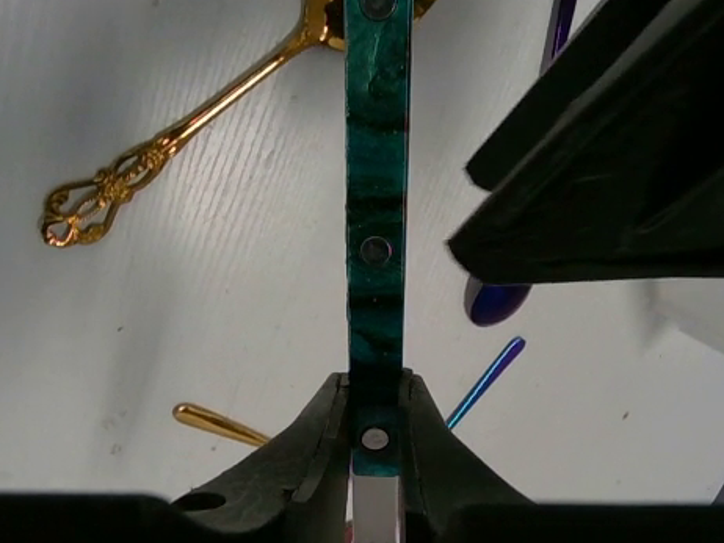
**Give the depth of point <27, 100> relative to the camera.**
9.5 in

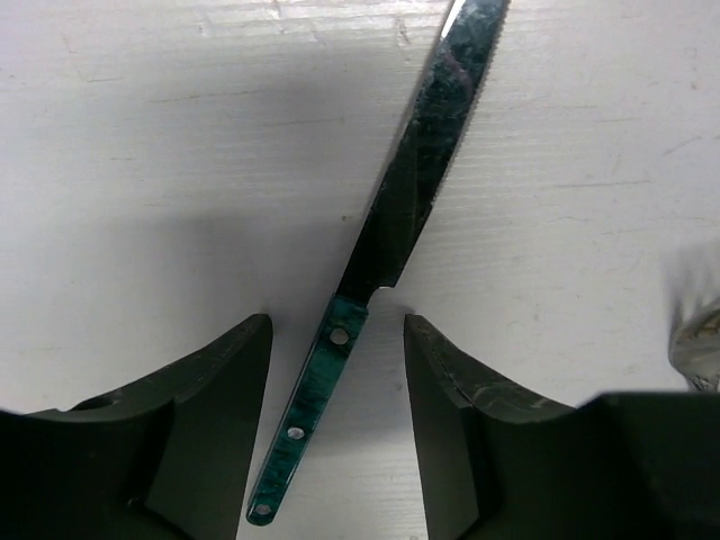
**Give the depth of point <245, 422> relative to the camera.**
4.6 in

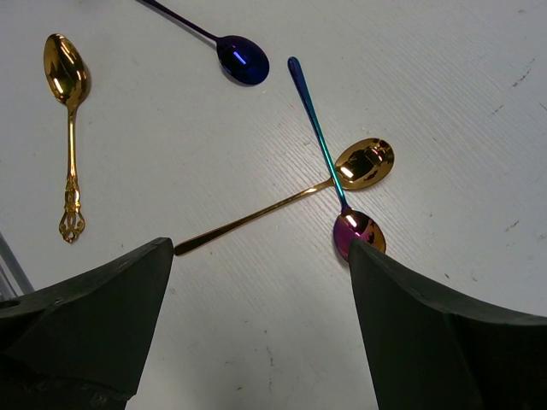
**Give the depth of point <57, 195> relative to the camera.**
12.8 in

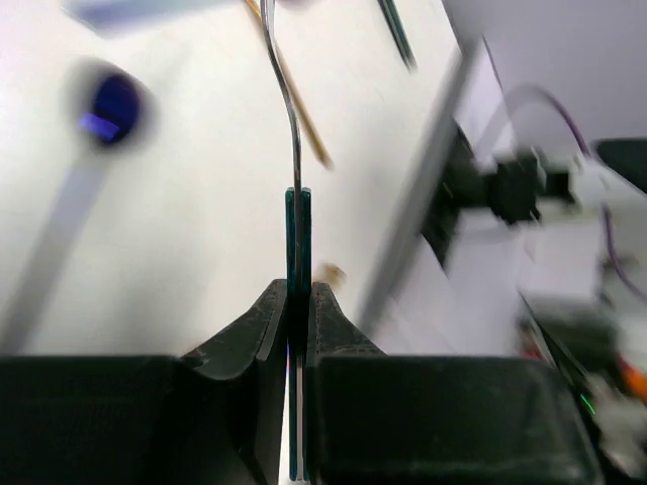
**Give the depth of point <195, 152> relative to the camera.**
10.8 in

